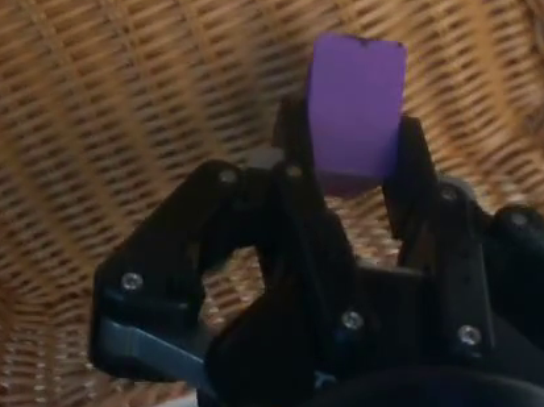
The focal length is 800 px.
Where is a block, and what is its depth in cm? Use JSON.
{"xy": [353, 109], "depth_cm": 21.6}
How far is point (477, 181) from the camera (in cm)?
31.7
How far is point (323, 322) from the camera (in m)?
0.138
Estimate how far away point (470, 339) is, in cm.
13.4
